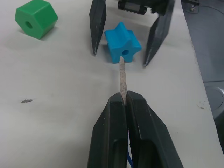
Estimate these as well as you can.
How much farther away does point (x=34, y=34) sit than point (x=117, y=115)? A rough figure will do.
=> About 0.08 m further away.
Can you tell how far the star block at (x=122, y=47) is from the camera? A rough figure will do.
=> It's roughly 0.13 m from the lens.
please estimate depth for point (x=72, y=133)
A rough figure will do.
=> Roughly 0.10 m from the viewpoint.
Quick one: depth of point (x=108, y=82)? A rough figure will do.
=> 0.14 m from the camera.
